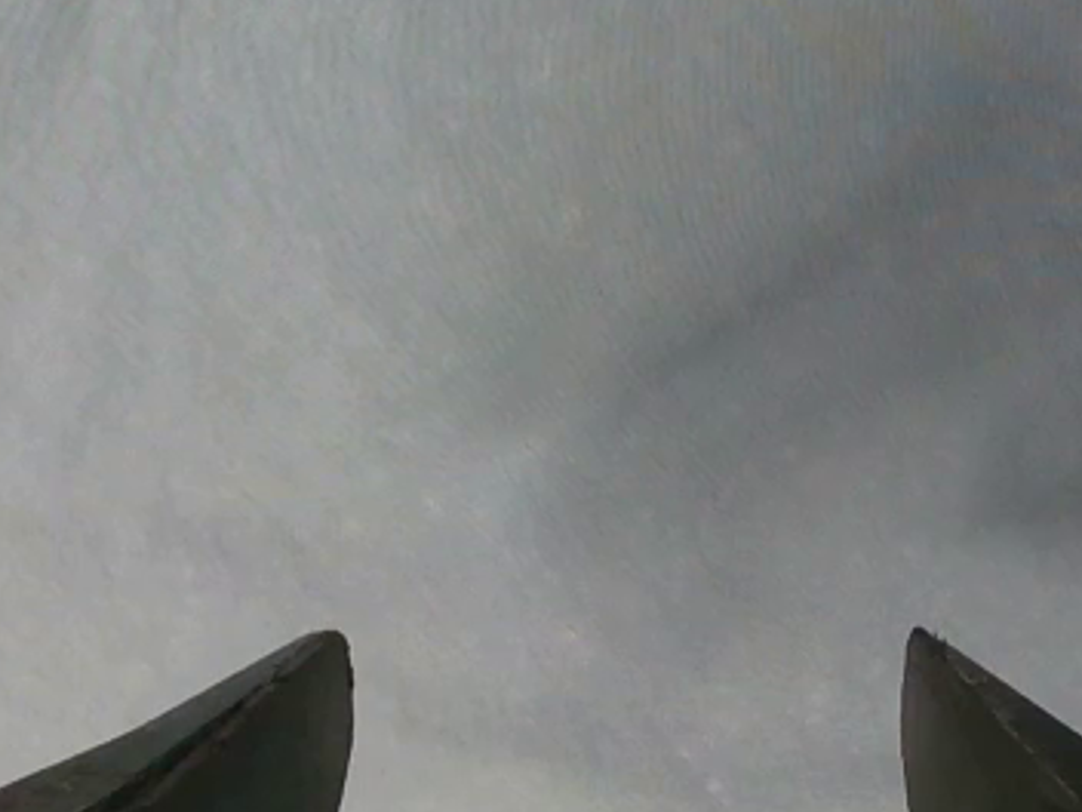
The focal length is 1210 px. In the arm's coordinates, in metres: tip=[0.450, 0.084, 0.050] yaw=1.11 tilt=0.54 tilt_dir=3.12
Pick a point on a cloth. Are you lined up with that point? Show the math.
Cloth: pixel (616, 253)
Going straight down, the gripper lands at: (688, 557)
Error right in the image ≈ -0.010 m
Error up in the image ≈ 0.044 m
Image right, in the arm's axes = (cos(yaw), sin(yaw)) = (cos(1.11), sin(1.11)) = (0.445, 0.896)
Image up, in the arm's axes = (-sin(yaw), cos(yaw)) = (-0.896, 0.445)
Move = error right × image right + error up × image up = -0.010 × (0.445, 0.896) + 0.044 × (-0.896, 0.445) = (-0.044, 0.011) m
New position = tip + move = (0.450, 0.084) + (-0.044, 0.011) = (0.406, 0.095) m
Length of the move = √((-0.044)² + 0.011²) = 0.045 m
Lined up (within 0.02 m)? 0.045 ≥ 0.02, so no
